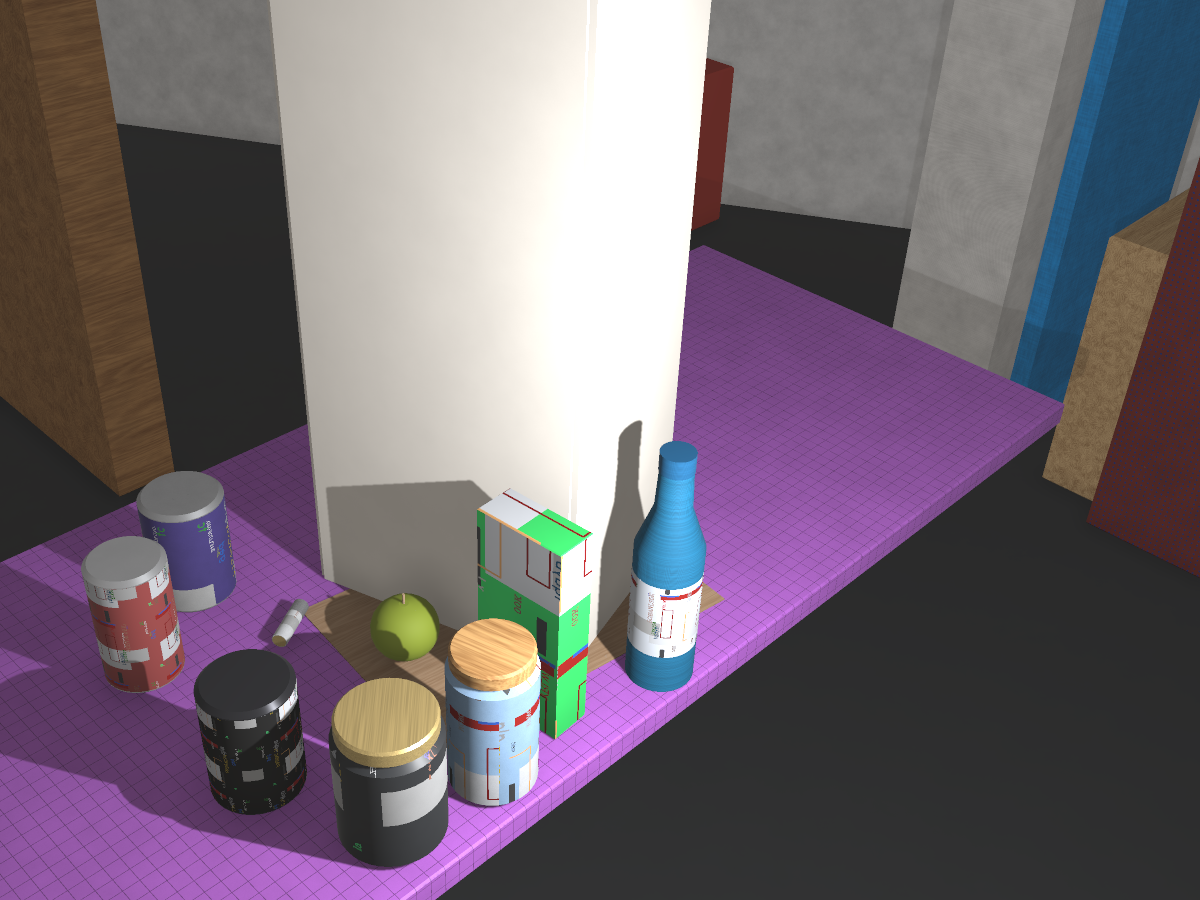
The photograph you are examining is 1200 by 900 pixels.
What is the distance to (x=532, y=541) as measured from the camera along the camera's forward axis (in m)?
1.016

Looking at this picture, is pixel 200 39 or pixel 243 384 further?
pixel 200 39

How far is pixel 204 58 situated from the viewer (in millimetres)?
3741

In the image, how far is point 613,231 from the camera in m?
0.982

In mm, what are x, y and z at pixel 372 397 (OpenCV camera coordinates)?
(-188, -43, 1116)

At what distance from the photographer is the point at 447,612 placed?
1209mm

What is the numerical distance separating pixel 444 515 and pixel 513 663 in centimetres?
20.2

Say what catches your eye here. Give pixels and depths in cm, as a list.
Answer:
- jar (492, 711): 98.8 cm

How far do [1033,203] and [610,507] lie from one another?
176.8cm

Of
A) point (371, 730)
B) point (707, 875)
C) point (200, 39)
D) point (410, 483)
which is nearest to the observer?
point (371, 730)

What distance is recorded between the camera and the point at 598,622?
1.211 metres

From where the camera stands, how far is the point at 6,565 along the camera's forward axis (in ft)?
4.147

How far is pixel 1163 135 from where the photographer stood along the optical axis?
8.471ft

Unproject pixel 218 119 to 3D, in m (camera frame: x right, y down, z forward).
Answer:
(-1.082, -0.937, 3.836)

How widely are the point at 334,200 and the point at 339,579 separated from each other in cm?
38.7

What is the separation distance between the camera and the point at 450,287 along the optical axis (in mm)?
1019

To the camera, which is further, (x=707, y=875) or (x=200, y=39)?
(x=200, y=39)

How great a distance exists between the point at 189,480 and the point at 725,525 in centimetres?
51.9
